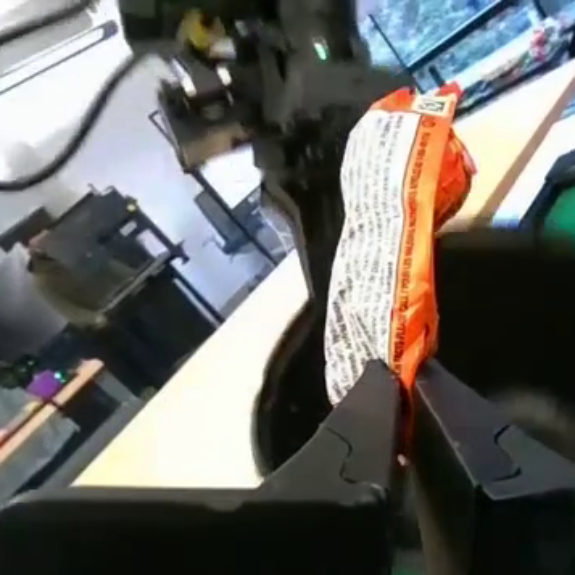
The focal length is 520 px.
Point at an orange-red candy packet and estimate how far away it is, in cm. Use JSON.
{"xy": [387, 210], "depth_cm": 10.7}
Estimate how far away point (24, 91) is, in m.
3.75
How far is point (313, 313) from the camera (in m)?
0.29
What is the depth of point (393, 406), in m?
0.08
